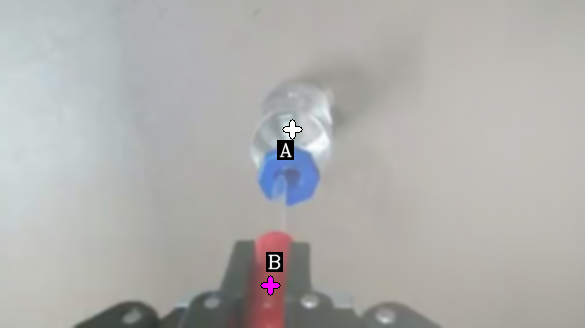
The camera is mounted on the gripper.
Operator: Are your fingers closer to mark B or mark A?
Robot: Go with mark B.
